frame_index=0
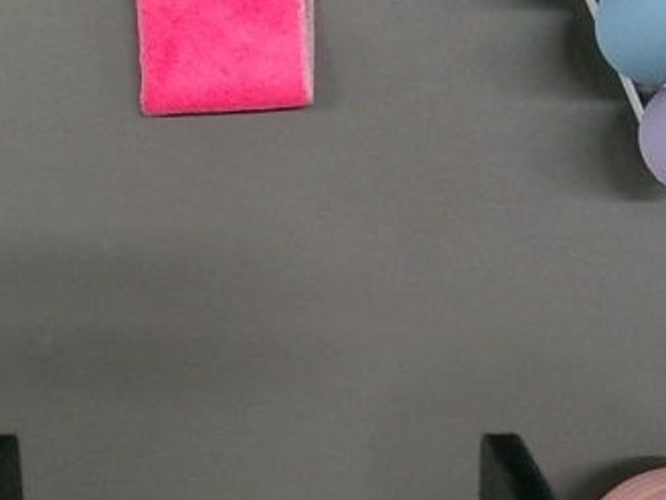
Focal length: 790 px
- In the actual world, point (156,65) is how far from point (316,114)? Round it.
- 12 centimeters
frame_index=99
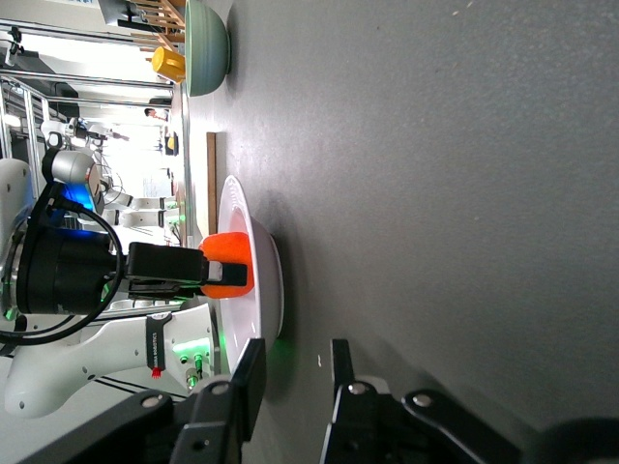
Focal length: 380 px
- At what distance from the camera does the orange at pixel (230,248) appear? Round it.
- 36 centimeters
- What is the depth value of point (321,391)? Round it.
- 25 centimeters
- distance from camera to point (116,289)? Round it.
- 31 centimeters
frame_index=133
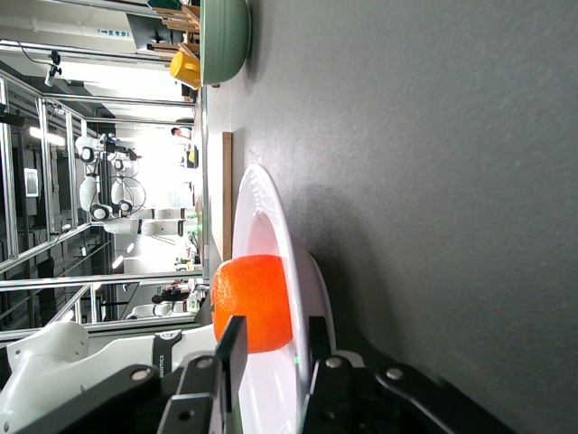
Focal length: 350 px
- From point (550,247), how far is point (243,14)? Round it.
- 42 centimeters
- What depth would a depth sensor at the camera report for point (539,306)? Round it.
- 8 centimeters
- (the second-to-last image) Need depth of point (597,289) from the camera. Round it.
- 9 centimeters
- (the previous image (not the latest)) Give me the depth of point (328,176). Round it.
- 23 centimeters
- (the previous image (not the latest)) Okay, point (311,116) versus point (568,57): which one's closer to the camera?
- point (568,57)
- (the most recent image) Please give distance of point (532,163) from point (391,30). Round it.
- 8 centimeters
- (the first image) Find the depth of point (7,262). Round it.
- 58 centimeters
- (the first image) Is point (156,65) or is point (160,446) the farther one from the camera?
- point (160,446)
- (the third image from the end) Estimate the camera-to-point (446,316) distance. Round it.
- 60 centimeters
